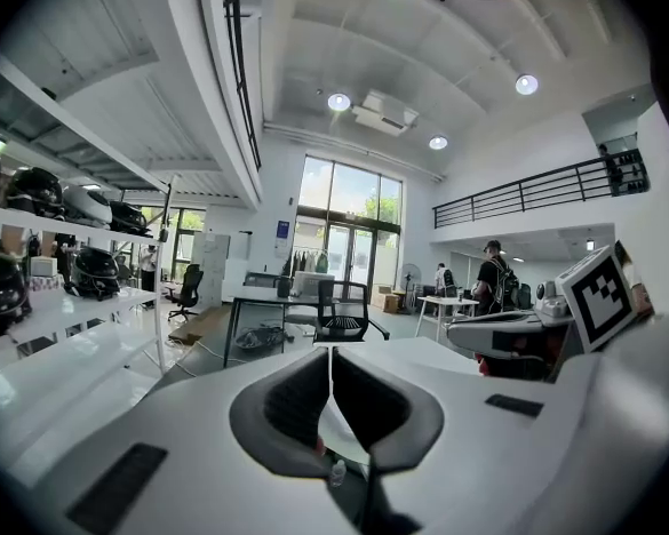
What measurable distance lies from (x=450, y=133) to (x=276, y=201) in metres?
6.41

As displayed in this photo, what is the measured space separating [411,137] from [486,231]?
13.814 ft

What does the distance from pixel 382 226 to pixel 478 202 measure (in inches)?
133.61

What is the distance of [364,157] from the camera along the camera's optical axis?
5.39 metres

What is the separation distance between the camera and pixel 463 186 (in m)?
4.98

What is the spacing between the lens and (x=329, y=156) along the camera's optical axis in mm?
5151

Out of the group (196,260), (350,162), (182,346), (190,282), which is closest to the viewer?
(182,346)

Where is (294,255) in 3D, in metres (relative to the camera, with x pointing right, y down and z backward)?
(-1.193, -0.357, -5.087)

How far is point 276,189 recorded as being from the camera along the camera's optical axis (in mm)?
4763

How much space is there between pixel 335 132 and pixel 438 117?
3403mm

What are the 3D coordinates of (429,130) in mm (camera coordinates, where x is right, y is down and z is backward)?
(3319, -4713, -4638)

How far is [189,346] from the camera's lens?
2.14 meters

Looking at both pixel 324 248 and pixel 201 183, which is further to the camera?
pixel 324 248

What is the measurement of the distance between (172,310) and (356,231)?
5.78m

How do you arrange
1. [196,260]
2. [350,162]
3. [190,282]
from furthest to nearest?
[350,162] > [196,260] > [190,282]

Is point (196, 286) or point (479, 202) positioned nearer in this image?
point (196, 286)

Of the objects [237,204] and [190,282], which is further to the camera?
[237,204]

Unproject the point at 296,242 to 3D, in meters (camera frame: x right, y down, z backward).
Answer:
(-1.152, -0.751, -5.194)

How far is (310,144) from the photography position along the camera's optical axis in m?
4.98

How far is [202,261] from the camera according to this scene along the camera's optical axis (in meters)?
3.95

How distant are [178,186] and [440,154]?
357.63 inches

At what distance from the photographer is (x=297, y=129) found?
4.31 m

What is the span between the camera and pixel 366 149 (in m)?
5.01
